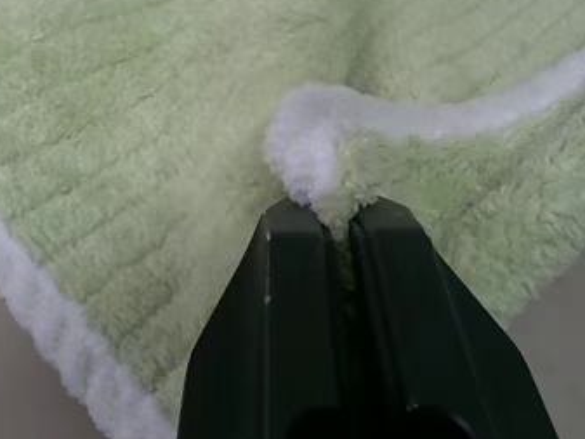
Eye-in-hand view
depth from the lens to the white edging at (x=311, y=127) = 9.4 centimetres
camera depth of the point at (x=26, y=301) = 9.6 centimetres
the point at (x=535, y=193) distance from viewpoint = 10.9 centimetres
